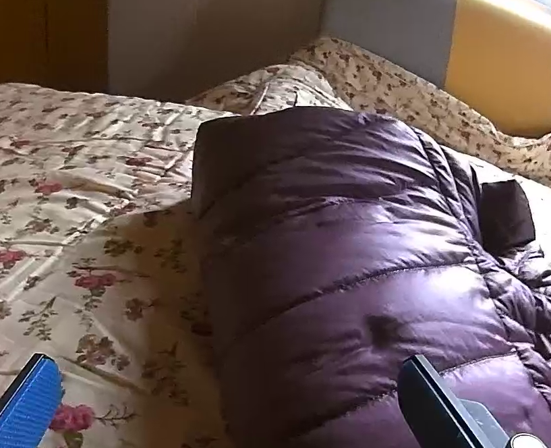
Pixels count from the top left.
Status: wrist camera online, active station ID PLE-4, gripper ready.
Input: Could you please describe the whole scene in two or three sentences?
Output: A shiny, dark purple quilted puffer jacket is lying on a bed covered with cream fabric in a floral print. Light falls across part of the bedding, and there are grey and yellow areas in the background. The tips of a gripper can be seen at the lower edge of the view.
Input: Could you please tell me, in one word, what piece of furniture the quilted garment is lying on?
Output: Bed
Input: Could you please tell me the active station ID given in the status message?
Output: The active station ID is PLE-4.
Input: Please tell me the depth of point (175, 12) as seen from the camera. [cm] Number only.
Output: 148.0
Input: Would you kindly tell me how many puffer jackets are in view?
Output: There is one puffer jacket in view.
